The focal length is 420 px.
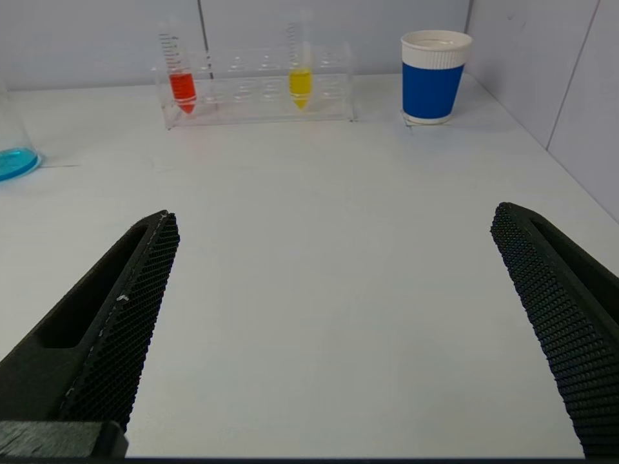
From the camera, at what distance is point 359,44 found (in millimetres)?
651

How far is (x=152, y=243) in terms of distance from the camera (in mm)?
106

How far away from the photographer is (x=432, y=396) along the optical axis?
0.23 meters

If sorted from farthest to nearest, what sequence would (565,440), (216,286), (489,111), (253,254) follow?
(489,111) → (253,254) → (216,286) → (565,440)

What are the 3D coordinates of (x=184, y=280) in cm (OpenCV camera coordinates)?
(-9.3, 3.6, 31.0)

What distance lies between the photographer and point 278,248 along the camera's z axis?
13.17 inches

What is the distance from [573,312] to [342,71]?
64.4cm

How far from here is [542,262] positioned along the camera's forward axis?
0.326ft

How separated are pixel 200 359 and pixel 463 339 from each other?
6.41 inches

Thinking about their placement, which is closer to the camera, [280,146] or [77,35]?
[280,146]

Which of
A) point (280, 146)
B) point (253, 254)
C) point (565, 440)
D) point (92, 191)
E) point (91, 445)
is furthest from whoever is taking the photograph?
point (280, 146)

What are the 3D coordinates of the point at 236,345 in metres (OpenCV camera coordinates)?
(-0.046, 0.071, 0.262)

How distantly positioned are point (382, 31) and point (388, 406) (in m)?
0.58

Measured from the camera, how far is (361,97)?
1.910 feet

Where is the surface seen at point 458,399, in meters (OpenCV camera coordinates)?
(0.081, 0.091, 0.227)

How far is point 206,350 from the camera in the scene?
0.851ft

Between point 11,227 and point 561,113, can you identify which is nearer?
point 11,227

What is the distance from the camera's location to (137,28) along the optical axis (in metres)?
0.62

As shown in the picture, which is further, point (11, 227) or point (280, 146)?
point (280, 146)

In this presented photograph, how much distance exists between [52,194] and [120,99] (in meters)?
0.26

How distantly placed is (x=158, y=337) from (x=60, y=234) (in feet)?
0.54

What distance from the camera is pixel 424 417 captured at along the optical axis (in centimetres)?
22.1

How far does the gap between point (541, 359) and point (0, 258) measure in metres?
0.40
